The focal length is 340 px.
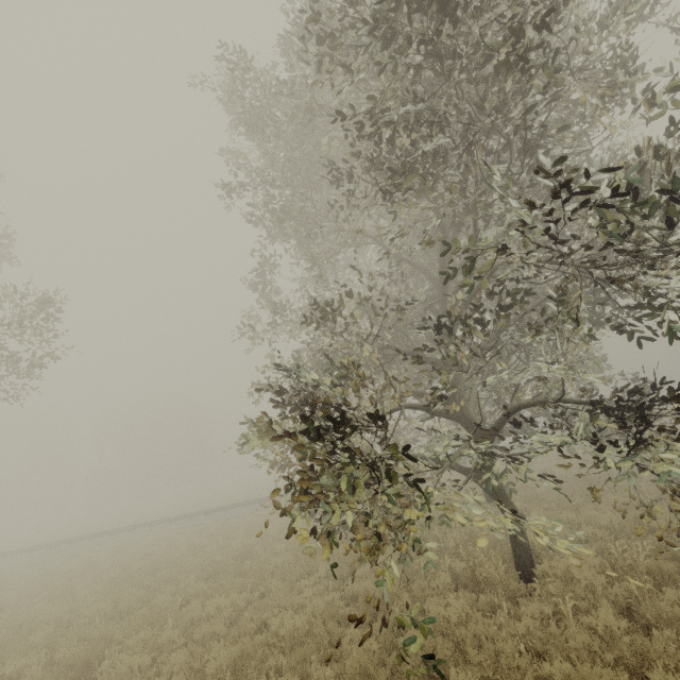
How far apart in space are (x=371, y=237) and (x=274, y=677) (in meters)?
10.1

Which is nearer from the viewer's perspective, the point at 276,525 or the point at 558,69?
the point at 558,69

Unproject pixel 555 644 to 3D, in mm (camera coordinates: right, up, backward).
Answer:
(3270, -4627, -5168)

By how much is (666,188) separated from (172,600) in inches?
568

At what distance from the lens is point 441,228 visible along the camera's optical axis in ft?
26.6

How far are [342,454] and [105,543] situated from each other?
78.7 feet

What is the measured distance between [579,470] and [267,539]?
1560 cm

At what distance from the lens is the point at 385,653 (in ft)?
19.2

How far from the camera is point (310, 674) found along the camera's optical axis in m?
5.49

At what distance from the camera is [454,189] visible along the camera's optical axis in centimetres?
486

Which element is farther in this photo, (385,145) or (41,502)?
(41,502)

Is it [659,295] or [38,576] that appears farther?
[38,576]

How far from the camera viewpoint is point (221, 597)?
849 centimetres

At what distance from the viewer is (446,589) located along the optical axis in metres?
7.41

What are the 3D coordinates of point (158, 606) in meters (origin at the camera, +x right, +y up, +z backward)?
(-4.86, -7.14, -9.12)

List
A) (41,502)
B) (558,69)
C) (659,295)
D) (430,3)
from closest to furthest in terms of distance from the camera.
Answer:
(430,3), (558,69), (659,295), (41,502)

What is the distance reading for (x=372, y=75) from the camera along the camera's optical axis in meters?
6.95

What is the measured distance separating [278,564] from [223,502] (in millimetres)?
24605

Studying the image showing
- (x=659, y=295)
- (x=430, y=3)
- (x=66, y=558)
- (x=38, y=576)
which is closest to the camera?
(x=430, y=3)

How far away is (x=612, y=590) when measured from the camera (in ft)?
19.8

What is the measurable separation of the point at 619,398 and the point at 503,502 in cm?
379
